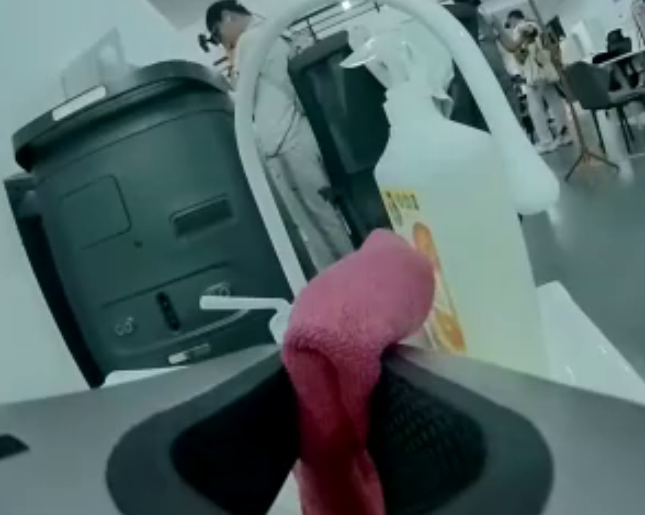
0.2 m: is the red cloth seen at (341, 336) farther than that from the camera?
No.

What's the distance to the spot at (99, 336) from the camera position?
0.71 m.

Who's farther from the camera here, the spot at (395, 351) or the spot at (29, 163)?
The spot at (29, 163).

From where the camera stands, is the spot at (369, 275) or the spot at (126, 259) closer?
The spot at (369, 275).

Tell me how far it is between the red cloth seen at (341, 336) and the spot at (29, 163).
0.89 m.

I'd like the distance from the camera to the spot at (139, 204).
0.64 m.

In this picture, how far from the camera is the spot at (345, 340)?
0.09 m.

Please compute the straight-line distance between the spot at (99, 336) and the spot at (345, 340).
0.83 m.

